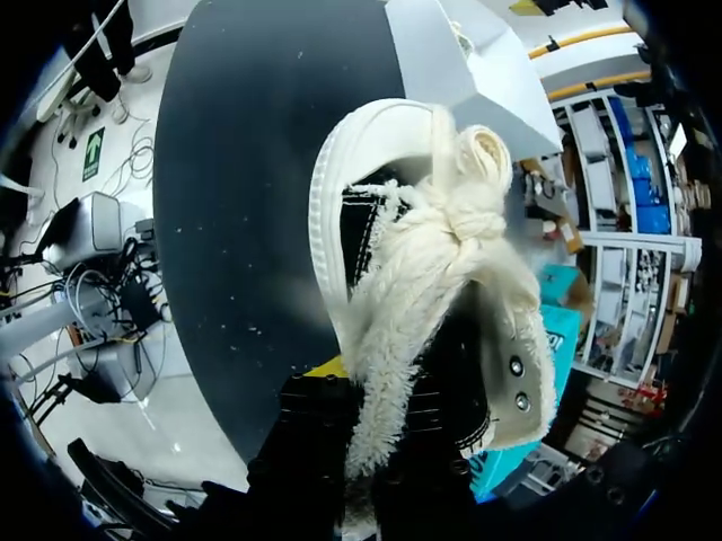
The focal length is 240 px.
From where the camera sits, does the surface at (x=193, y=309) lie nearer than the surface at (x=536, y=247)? yep
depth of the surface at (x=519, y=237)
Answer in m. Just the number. 0.450
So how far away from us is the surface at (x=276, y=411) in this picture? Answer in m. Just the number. 0.272
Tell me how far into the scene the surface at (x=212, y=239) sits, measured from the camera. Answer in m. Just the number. 0.231
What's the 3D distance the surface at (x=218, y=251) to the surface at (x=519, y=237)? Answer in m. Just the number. 0.561
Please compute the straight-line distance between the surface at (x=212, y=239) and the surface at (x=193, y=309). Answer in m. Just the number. 0.086
